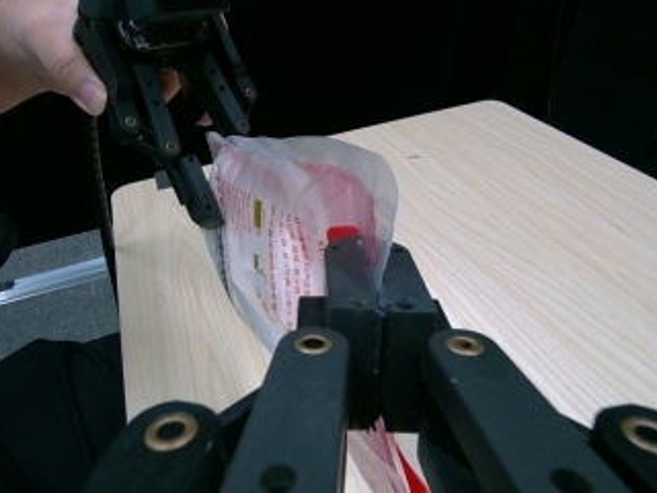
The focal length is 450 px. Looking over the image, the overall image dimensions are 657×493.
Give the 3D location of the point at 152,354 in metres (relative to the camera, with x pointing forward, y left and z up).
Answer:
(0.359, 0.142, -0.087)

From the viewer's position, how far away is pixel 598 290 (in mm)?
392

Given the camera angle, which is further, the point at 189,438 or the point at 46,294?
the point at 46,294

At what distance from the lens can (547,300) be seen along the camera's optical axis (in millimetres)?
385

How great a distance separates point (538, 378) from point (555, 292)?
0.315 feet

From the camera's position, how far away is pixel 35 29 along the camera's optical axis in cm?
22.9

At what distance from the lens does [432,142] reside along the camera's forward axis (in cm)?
61.4

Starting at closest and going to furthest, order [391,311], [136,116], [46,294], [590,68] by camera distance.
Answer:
[391,311] → [136,116] → [46,294] → [590,68]

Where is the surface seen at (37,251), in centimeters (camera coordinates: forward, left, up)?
(138.4, 91.3, -1.6)

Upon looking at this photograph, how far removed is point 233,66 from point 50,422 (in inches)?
13.46

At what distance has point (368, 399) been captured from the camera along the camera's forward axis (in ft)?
0.273

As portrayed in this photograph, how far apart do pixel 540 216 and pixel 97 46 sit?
0.432 m

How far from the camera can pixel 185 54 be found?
0.797 ft

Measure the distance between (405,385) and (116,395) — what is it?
1.327ft

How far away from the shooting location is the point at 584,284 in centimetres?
39.8

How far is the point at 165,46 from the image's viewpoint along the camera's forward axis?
227 millimetres

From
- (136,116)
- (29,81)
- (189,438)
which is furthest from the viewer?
(29,81)

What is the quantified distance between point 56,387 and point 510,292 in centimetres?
42.1

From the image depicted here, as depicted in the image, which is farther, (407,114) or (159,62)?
(407,114)

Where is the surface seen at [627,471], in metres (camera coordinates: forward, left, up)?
(0.051, -0.034, -0.026)

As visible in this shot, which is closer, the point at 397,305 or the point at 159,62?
the point at 397,305

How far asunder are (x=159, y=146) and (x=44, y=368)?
320 mm

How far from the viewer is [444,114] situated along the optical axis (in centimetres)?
68.0
